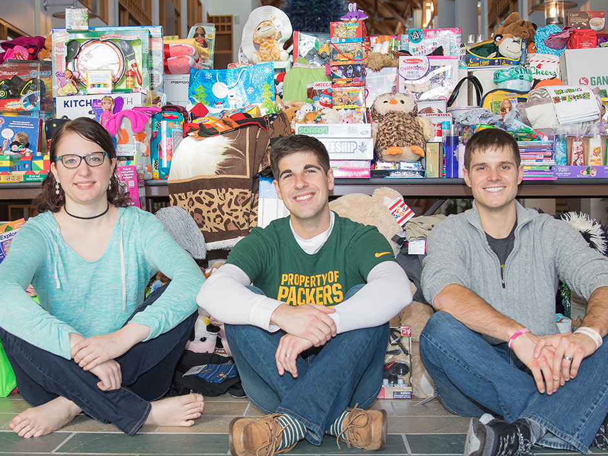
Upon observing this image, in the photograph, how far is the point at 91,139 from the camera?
216 centimetres

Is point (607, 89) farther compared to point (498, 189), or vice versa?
point (607, 89)

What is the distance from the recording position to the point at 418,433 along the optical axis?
2032 millimetres

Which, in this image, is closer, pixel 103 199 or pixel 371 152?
pixel 103 199

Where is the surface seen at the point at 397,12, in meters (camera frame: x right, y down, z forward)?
(3.21, -7.36, 23.90)

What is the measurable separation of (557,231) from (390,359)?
71 cm

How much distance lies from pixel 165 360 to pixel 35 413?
397mm

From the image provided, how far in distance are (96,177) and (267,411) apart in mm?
875

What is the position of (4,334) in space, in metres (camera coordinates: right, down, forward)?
(-0.86, 0.30, 2.02)

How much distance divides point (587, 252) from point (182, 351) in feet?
4.21

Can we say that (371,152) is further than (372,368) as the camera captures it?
Yes

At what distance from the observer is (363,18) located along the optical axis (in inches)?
143

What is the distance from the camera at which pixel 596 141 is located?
2.98 m

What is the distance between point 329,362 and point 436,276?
433 millimetres

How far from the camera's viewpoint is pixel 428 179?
2912 millimetres

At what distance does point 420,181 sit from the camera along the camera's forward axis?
9.57 ft

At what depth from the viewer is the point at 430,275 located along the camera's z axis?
2086 mm

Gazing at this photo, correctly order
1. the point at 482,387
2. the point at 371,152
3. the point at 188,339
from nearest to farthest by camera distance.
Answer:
the point at 482,387
the point at 188,339
the point at 371,152

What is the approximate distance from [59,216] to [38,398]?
1.84 ft

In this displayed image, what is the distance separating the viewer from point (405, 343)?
2.44 metres

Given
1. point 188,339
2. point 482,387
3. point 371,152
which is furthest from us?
point 371,152

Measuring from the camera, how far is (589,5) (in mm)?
8408

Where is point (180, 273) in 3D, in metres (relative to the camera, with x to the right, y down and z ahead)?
(-0.37, 0.14, 2.14)
